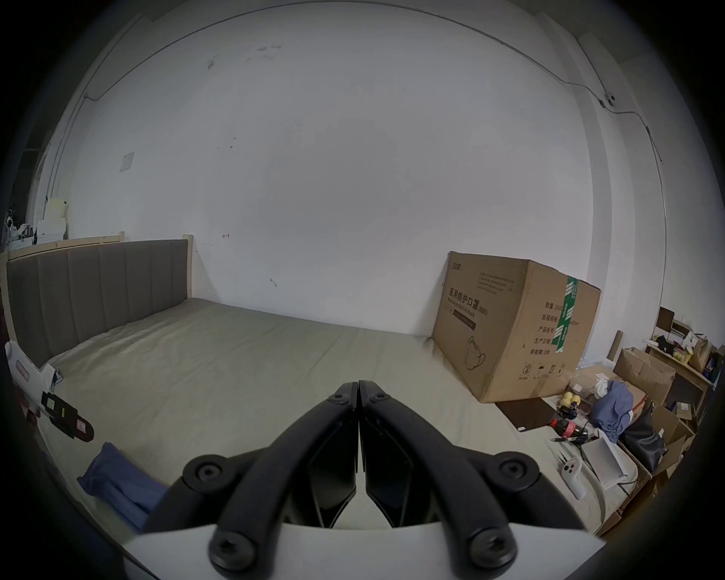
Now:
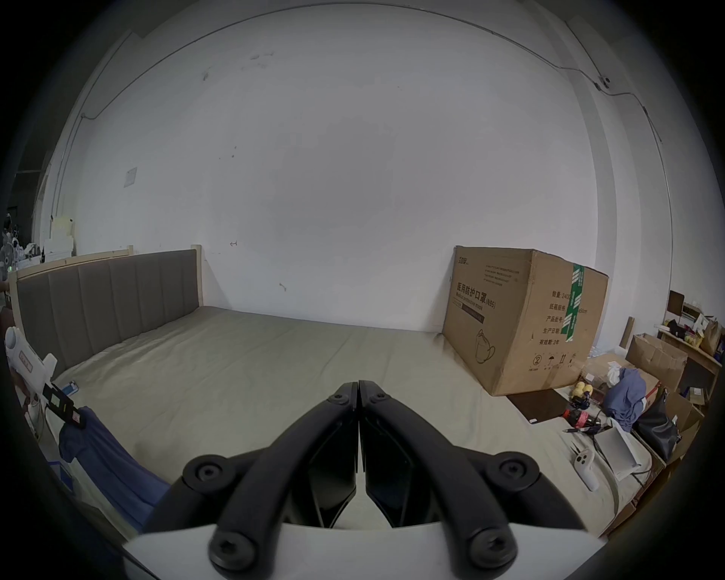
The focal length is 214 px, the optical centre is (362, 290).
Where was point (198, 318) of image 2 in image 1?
[185, 310]
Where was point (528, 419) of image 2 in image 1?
[516, 427]
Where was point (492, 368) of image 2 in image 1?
[482, 375]
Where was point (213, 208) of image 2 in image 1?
[208, 198]
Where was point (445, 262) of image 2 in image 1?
[438, 267]
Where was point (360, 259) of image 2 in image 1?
[353, 259]
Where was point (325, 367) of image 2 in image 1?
[314, 367]
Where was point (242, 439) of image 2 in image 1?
[229, 439]
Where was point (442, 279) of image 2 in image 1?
[435, 284]
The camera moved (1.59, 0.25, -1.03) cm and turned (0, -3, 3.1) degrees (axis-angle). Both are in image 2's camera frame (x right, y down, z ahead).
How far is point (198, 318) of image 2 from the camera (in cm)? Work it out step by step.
Match in image 1: (185, 310)
Lens distortion: too large to triangulate
Depth by eye ≈ 92.7 cm
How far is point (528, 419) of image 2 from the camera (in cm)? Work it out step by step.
Match in image 1: (516, 427)
Lens distortion: too large to triangulate
Depth by eye ≈ 44.8 cm
